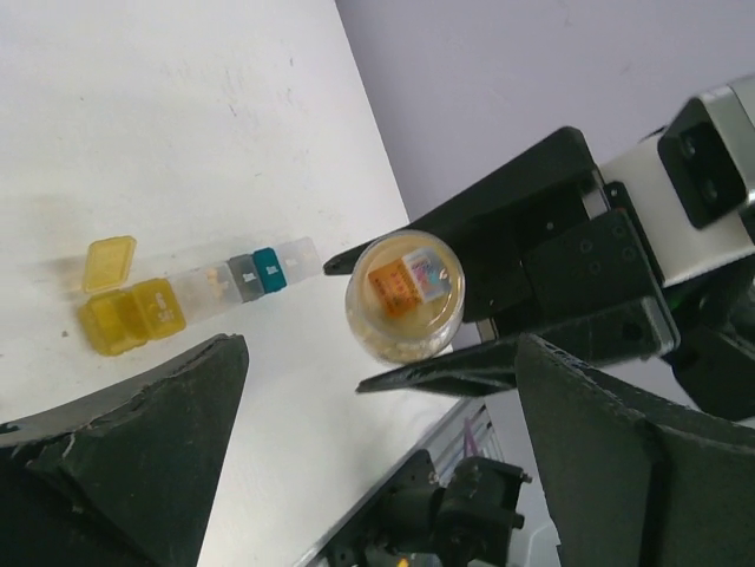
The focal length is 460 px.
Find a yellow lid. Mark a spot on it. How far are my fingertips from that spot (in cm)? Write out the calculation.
Where the fingertips would meet: pixel (378, 344), depth ≈ 14.9 cm
Yellow lid: pixel (111, 254), depth ≈ 28.5 cm
Ahead = object depth - fingertip depth = 28.5 - 14.9 = 13.6 cm
Right of the fingertips ≈ -16.6 cm
Down from the fingertips ≈ -3.9 cm
Total distance = sqrt(ahead^2 + right^2 + down^2) = sqrt(13.6^2 + (-16.6)^2 + (-3.9)^2) = 21.8 cm
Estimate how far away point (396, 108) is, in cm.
72.8
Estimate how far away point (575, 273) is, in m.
0.20
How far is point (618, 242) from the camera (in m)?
0.19
